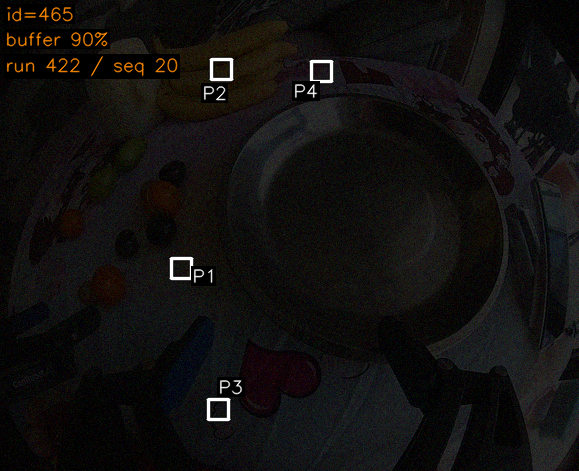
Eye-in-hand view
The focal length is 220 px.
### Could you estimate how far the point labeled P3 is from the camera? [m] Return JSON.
{"value_m": 0.121}

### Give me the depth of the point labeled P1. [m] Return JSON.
{"value_m": 0.165}

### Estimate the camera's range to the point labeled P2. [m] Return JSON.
{"value_m": 0.197}

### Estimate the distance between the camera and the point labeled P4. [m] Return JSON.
{"value_m": 0.273}

